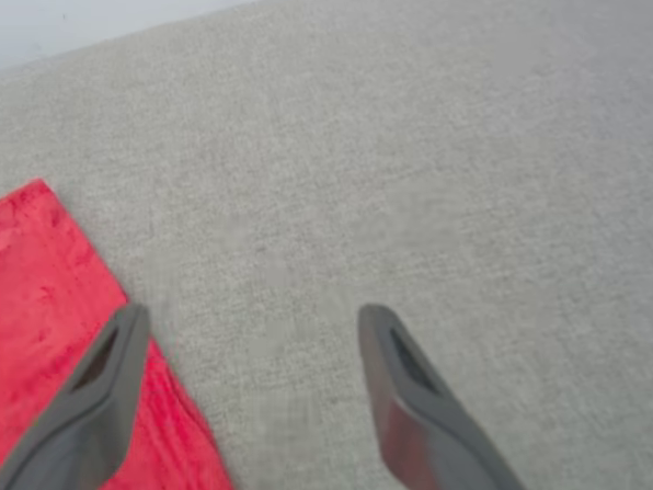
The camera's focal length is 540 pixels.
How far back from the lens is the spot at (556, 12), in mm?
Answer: 325 mm
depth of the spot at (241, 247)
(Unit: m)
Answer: 0.217 m
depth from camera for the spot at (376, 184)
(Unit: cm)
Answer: 23.7 cm
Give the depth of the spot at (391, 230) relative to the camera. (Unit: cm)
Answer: 21.9 cm
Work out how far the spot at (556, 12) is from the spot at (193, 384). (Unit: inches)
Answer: 11.3 in
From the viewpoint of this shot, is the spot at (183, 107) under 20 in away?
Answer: Yes
